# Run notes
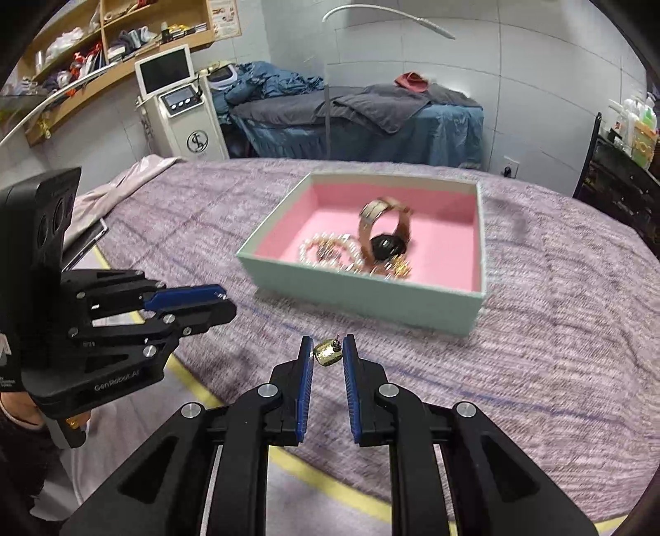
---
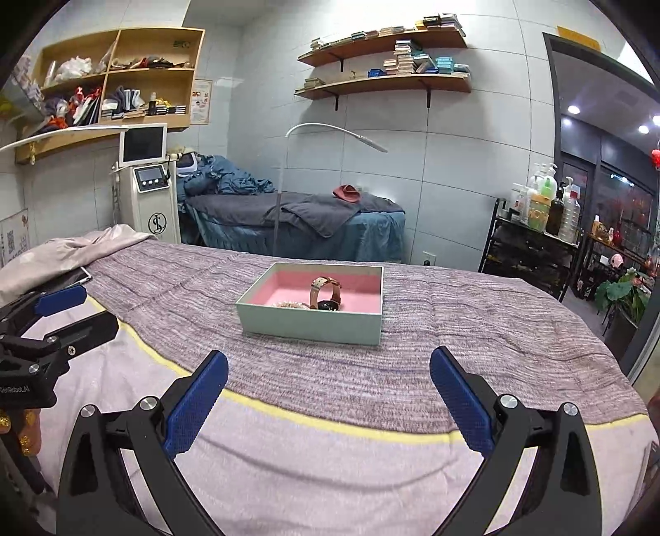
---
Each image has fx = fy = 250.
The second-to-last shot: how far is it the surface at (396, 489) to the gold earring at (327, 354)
7.8 cm.
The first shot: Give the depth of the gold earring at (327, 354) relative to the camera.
11.9 cm.
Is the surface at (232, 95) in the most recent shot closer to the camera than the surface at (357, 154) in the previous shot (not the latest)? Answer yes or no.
No.
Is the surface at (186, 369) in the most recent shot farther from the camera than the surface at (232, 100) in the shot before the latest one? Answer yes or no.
No.
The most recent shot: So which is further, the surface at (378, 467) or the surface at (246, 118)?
The surface at (246, 118).
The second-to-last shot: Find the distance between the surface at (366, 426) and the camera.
6.6 cm.
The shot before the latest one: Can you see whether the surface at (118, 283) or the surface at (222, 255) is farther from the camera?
The surface at (222, 255).
